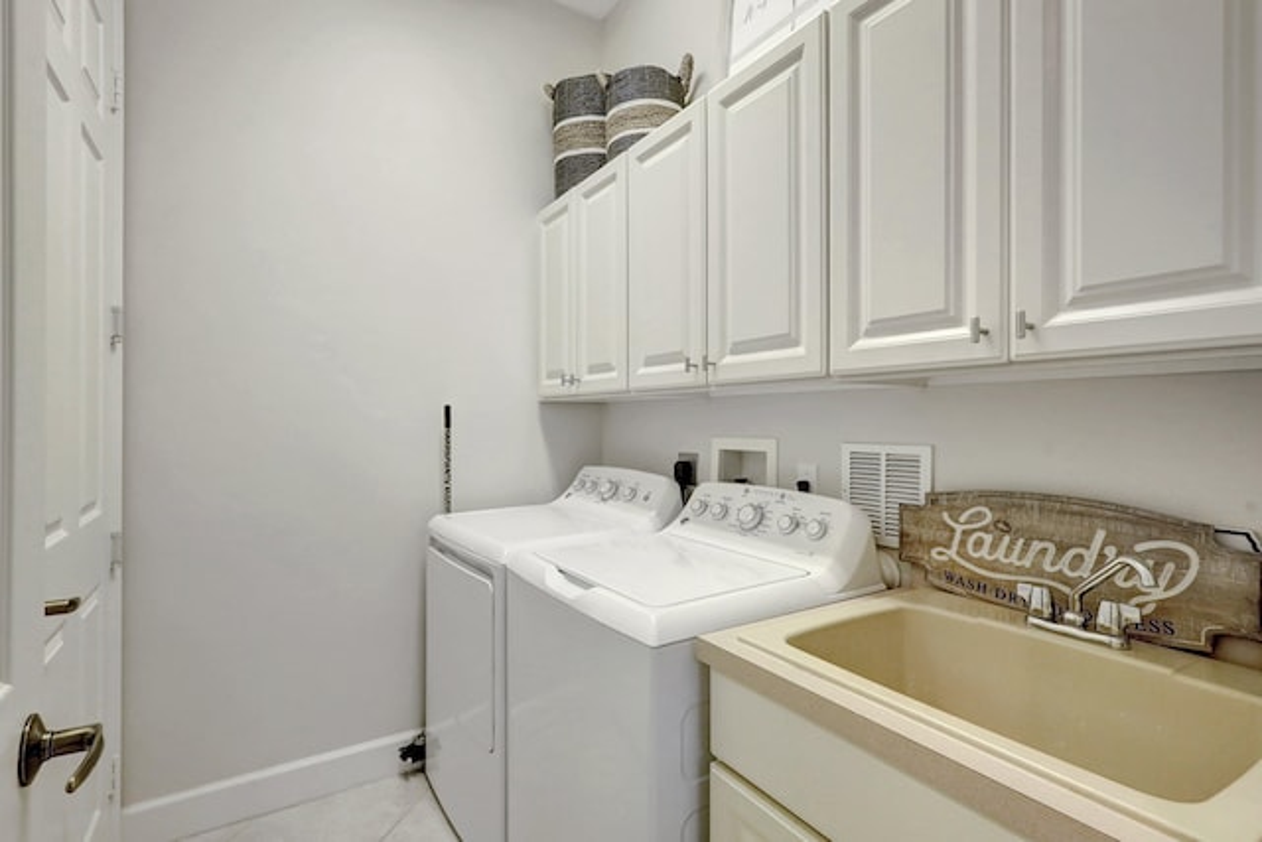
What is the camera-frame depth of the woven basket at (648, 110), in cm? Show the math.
Opposite edges: (691, 54), (608, 159)
Real size parallel to the image plane ≈ 43.3 cm
Size in the image = √((691 − 608)² + (159 − 54)²) = 134 px
Focal length ≈ 620 px
Depth = focal length × real size / size in the image = 620 × 43.3 / 134 = 200.3 cm
